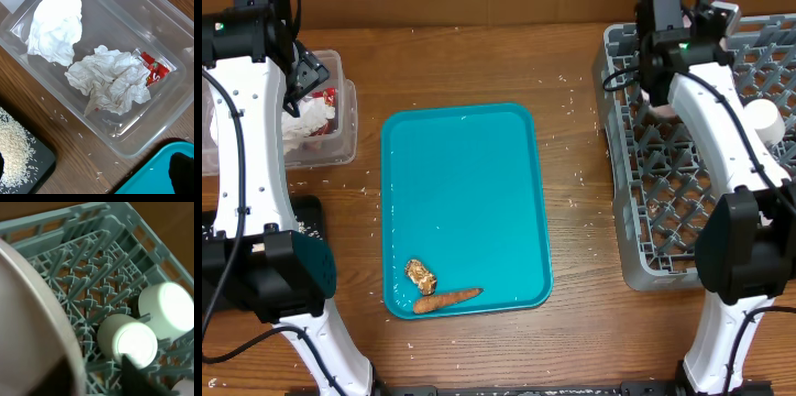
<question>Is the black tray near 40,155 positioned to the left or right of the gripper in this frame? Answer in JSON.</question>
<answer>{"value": "left"}</answer>
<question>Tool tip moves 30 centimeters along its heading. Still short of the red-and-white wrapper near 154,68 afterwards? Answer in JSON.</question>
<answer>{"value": false}</answer>
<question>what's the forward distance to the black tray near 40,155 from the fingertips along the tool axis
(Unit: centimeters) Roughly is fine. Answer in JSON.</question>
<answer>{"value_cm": 17}</answer>
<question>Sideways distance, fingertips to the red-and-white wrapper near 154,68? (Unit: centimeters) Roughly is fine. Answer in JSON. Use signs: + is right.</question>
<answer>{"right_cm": 11}</answer>
